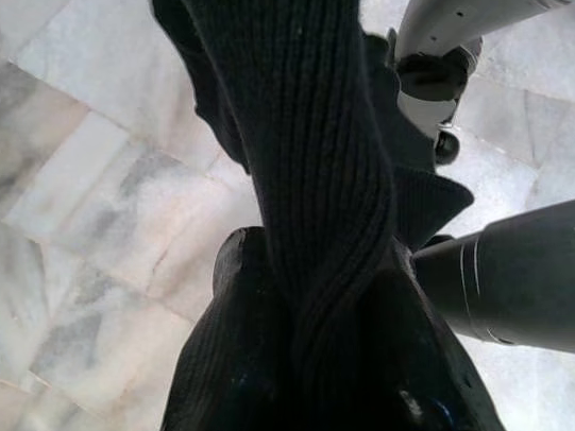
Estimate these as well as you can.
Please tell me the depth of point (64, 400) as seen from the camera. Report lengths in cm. approximately 86.9 cm
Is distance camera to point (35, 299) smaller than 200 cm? yes
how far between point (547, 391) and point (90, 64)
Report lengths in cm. approximately 111.3 cm
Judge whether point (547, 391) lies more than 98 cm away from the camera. no
